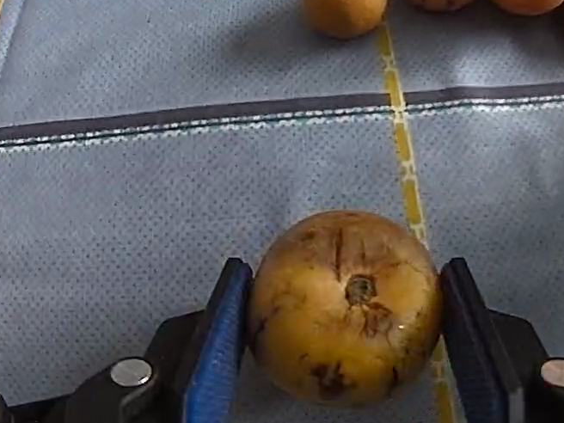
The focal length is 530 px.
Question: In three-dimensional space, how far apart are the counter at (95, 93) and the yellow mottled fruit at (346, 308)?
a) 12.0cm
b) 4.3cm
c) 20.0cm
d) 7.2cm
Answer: a) 12.0cm

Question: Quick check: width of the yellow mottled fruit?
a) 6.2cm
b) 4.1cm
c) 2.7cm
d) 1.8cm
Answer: b) 4.1cm

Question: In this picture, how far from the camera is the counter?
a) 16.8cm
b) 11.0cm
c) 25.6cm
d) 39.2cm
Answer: a) 16.8cm

